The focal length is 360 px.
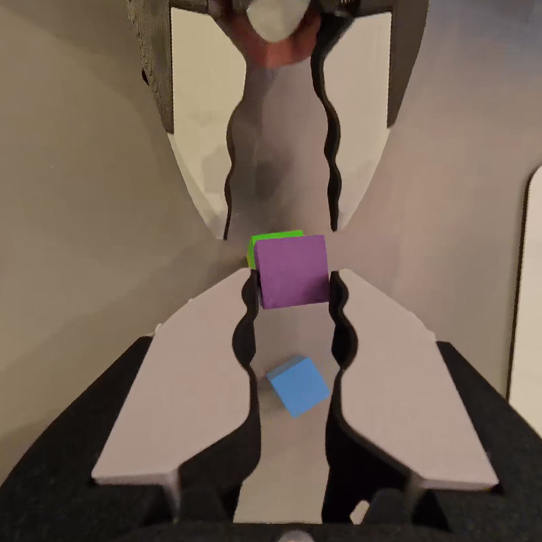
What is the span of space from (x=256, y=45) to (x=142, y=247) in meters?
0.120

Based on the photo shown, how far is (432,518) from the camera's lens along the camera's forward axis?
2.20 inches

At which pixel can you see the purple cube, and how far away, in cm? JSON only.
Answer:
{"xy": [292, 273], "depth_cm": 13.1}

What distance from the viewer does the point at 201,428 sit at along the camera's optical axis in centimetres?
6.9

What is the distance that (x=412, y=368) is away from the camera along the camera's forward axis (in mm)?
81

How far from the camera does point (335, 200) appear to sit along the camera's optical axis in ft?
0.581

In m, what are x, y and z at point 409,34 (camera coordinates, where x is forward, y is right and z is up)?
(0.142, 0.053, 0.087)

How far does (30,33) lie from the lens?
22.9 cm

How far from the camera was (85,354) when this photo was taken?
20.7 centimetres

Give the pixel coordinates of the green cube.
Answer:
(273, 238)

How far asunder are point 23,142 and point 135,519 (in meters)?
0.229

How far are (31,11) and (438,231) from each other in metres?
0.277

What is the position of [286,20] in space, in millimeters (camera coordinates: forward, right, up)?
(161, 8, 102)

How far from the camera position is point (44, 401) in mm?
201

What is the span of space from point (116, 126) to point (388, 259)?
0.185 metres

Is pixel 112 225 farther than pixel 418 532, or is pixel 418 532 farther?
pixel 112 225

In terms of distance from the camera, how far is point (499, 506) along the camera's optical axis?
0.174ft

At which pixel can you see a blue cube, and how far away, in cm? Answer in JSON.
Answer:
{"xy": [298, 386], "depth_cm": 19.5}

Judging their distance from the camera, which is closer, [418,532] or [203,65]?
[418,532]
